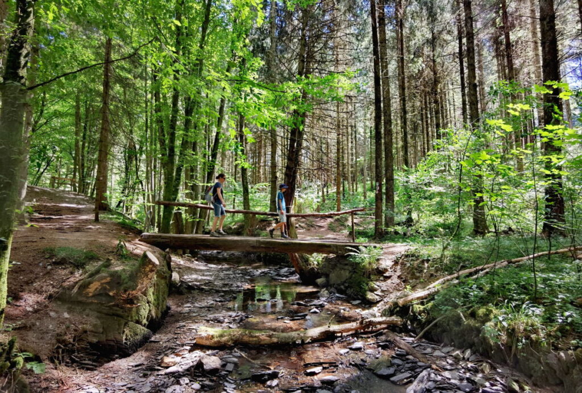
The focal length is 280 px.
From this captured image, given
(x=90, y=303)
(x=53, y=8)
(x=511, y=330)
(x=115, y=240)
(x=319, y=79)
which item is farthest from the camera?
(x=115, y=240)

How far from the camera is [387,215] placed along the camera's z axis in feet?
42.2

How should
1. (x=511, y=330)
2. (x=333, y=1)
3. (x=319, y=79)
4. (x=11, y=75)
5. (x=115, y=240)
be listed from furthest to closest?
(x=333, y=1) → (x=115, y=240) → (x=319, y=79) → (x=511, y=330) → (x=11, y=75)

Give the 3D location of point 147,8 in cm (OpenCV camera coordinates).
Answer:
(-214, -280, 411)

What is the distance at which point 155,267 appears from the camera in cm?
567

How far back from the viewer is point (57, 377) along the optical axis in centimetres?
382

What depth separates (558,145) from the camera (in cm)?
405

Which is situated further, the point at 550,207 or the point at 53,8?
the point at 550,207

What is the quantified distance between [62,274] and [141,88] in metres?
6.78

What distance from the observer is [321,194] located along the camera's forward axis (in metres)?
27.0

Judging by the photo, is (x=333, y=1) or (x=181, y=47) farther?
(x=333, y=1)

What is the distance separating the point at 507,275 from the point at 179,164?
33.8ft

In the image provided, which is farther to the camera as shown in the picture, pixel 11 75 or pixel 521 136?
pixel 521 136

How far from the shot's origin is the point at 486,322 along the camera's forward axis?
461 cm

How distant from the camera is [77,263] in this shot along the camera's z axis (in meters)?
5.73

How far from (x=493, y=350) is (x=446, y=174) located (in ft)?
15.0

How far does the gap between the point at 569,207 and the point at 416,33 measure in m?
14.9

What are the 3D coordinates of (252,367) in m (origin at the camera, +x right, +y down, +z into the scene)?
(-0.66, 2.92, 4.72)

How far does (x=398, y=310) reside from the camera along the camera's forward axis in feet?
21.1

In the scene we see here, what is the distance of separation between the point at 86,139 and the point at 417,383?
68.5 ft

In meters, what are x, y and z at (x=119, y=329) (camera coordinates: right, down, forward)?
(-3.02, 2.35, 4.88)

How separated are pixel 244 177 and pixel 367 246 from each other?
8.86 m

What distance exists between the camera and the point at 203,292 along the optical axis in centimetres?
923
